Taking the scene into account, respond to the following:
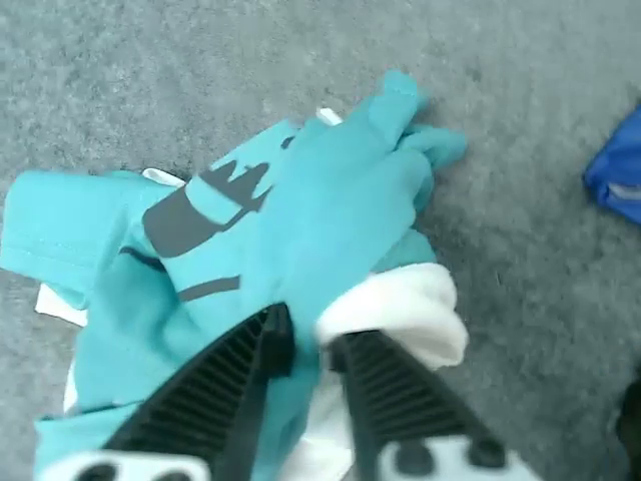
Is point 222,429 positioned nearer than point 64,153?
Yes

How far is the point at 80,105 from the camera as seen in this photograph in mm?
232

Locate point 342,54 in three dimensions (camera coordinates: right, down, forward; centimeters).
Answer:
(1.2, -9.9, 24.0)

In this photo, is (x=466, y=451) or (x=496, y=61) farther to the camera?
(x=496, y=61)

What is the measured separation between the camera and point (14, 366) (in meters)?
0.215

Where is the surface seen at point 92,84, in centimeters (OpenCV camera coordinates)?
(-11.6, -8.0, 23.3)

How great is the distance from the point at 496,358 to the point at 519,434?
1.45 inches

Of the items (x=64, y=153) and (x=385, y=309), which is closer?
(x=385, y=309)

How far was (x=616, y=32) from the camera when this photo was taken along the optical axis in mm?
247

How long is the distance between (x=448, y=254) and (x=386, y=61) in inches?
4.19

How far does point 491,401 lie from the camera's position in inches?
8.61

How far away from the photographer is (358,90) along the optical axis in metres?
0.237

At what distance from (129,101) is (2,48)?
74 mm

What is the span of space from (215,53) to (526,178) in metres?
0.174

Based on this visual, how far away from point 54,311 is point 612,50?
0.318m

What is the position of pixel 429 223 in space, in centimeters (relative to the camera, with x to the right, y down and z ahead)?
(5.6, -0.9, 22.9)

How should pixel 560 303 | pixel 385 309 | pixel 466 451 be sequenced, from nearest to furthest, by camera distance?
pixel 466 451 < pixel 385 309 < pixel 560 303

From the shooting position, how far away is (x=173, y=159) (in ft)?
0.752

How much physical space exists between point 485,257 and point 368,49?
125 mm

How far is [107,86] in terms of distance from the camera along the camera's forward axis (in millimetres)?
233

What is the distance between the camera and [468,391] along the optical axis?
8.63 inches

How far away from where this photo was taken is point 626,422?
21.7 centimetres

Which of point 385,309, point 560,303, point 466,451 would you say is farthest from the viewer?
point 560,303
